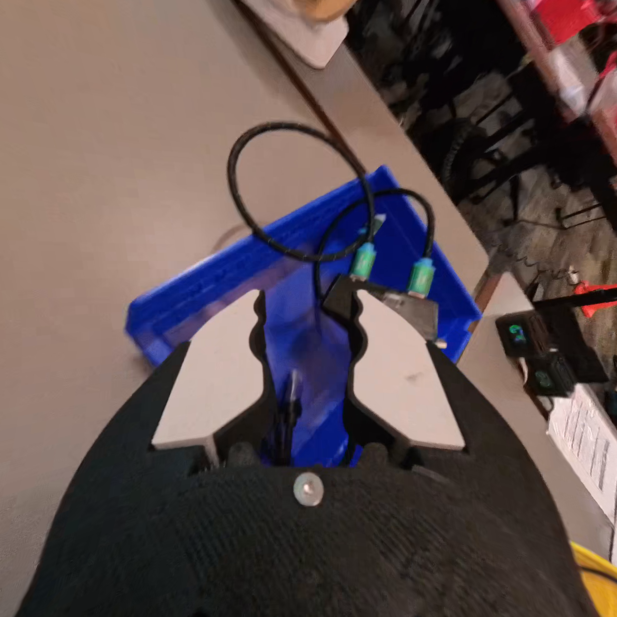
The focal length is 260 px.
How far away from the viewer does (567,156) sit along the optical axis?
145.6 centimetres

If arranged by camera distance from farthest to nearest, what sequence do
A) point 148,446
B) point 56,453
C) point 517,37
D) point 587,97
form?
point 587,97 > point 517,37 > point 56,453 > point 148,446

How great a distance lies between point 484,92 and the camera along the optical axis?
7.468 ft

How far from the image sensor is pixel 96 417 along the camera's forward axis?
0.212 meters

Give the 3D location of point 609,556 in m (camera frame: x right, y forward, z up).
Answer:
(0.581, 0.499, -0.478)

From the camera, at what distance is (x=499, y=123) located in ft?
7.604

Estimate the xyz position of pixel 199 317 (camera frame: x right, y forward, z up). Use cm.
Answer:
(-11.0, 26.1, -0.9)

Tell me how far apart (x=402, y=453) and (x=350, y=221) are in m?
0.317

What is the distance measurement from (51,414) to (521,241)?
285.6 centimetres

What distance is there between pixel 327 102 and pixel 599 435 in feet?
2.873

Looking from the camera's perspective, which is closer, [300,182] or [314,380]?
[314,380]

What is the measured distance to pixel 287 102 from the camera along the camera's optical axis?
0.375m

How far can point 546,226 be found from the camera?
2.459 meters

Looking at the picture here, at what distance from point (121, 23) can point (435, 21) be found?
1.787 metres

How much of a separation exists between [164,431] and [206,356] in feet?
0.086

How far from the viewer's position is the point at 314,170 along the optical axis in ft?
1.220

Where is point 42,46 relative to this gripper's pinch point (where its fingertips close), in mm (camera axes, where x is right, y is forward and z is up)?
(-252, 101, 241)

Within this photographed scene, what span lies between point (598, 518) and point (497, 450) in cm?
78.4

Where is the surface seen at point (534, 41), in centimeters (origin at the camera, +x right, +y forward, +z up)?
(84.6, 96.9, 100.0)

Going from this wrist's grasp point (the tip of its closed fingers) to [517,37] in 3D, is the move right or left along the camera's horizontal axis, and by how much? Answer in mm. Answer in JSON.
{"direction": "right", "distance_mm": 837}

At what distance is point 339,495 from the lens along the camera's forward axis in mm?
49

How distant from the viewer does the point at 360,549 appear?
1.69 inches

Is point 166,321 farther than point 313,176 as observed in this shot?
No

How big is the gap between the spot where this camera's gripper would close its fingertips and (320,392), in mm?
192

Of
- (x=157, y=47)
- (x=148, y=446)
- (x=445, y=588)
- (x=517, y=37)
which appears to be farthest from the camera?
(x=517, y=37)

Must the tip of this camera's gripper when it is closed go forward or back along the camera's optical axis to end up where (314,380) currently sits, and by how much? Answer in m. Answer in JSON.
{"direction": "forward", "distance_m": 0.160}
